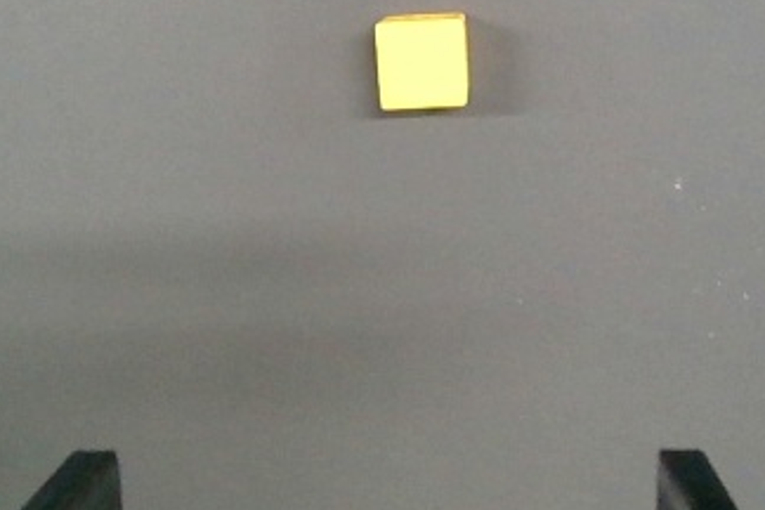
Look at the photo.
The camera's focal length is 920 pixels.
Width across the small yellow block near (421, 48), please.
2.0 inches
